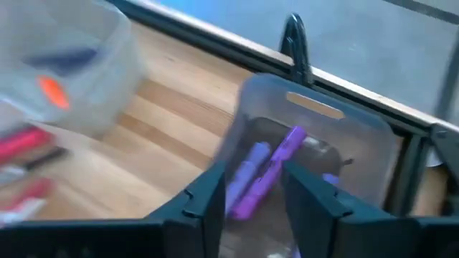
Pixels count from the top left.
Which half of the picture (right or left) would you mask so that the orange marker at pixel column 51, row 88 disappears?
Left
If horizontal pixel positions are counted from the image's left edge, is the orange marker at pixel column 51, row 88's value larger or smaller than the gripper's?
Smaller
